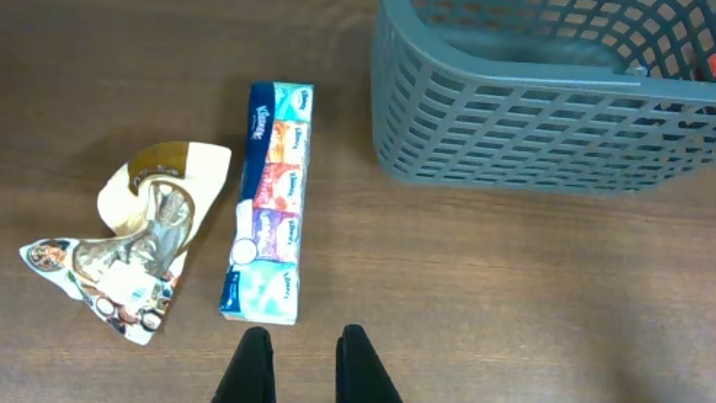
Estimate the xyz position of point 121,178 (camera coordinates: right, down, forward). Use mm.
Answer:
(-238, -23, 459)

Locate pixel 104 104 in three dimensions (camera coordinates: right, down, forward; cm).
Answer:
(-31.2, -12.0, 55.6)

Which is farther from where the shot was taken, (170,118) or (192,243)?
(170,118)

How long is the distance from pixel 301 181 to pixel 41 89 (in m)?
0.351

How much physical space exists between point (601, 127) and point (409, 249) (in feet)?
0.778

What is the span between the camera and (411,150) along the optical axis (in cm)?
46.3

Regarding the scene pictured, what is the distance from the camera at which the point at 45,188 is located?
50.7 cm

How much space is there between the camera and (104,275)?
1.459 feet

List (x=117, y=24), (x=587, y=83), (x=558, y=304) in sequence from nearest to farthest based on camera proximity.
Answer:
1. (x=587, y=83)
2. (x=558, y=304)
3. (x=117, y=24)

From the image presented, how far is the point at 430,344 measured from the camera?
1.691 ft

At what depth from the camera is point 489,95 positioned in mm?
347

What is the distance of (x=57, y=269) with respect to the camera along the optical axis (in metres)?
0.431

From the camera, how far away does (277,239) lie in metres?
0.466

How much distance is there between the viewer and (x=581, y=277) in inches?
22.56

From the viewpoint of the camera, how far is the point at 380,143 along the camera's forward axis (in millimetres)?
501

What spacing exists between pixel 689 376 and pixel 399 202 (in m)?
0.372

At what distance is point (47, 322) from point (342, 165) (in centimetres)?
35.8

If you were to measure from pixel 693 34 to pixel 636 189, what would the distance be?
0.188 m

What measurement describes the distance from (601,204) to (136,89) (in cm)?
60.5

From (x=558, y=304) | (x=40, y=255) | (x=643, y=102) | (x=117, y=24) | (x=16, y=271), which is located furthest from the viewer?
(x=117, y=24)

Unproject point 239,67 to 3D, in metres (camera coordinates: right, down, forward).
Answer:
(-0.156, -0.176, 0.607)

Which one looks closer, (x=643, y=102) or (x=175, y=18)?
(x=643, y=102)
